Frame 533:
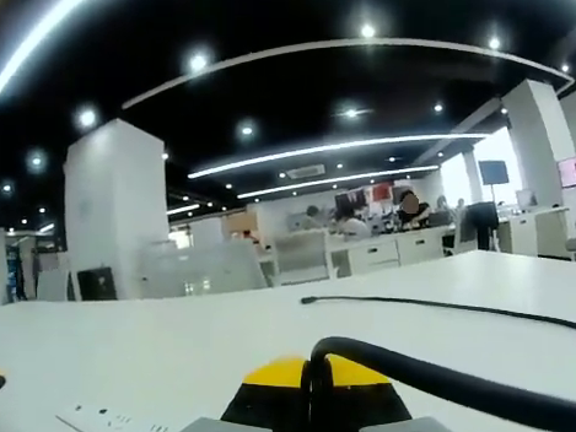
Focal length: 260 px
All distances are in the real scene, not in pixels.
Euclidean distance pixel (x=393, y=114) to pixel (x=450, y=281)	4.40 m.
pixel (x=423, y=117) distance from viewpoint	4.13 m.
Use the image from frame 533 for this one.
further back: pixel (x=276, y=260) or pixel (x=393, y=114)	Pixel (x=393, y=114).
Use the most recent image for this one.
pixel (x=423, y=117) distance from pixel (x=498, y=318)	4.93 m.
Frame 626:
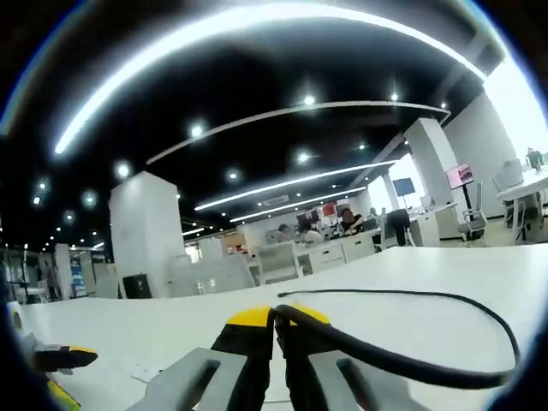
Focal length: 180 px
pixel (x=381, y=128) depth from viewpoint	3.20 m.
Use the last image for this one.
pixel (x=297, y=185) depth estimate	4.78 m.
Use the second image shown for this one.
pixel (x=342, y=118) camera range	2.87 m.
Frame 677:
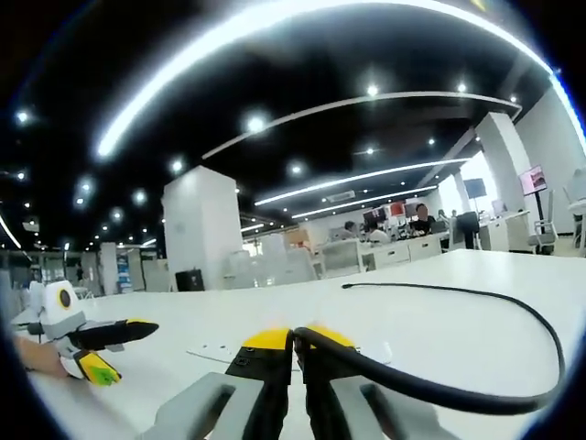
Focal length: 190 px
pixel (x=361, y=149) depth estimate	3.75 m.
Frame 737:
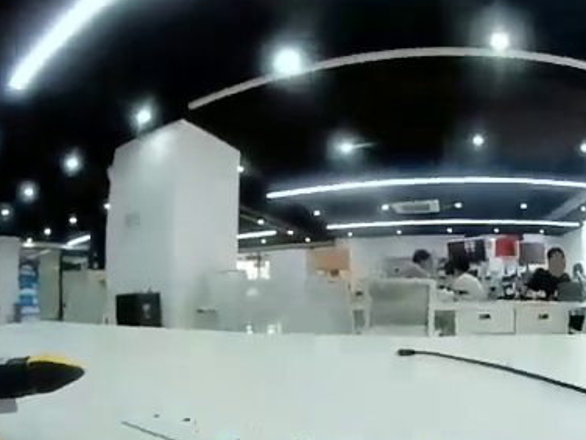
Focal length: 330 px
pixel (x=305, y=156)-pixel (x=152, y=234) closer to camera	Pixel (x=152, y=234).
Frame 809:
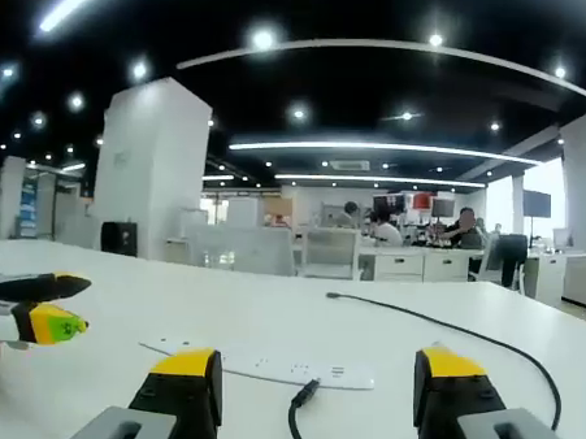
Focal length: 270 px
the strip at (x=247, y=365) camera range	0.29 m.
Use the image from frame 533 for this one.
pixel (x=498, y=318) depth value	0.21 m.
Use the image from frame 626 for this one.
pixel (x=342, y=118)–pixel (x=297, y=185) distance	2.25 m.
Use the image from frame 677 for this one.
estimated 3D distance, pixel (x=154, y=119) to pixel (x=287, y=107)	1.92 m.
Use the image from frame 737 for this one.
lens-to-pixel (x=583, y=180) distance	3.94 m.
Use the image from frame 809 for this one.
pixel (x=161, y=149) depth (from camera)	2.64 m.
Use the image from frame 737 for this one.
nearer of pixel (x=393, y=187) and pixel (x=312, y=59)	Pixel (x=312, y=59).
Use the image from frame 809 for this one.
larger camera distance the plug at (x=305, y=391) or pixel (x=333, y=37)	Pixel (x=333, y=37).
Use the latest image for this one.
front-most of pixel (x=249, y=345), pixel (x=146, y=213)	Pixel (x=249, y=345).
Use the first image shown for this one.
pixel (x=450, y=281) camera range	0.42 m.
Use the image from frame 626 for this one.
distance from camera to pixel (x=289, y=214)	5.29 m.
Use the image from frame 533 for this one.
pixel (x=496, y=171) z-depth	2.68 m.
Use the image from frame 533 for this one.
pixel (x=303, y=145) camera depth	4.89 m.
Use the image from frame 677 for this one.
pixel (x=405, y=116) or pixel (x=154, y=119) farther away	Pixel (x=405, y=116).
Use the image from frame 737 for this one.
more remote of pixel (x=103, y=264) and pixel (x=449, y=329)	Pixel (x=103, y=264).
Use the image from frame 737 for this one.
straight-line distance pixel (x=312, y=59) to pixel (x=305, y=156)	2.08 m.
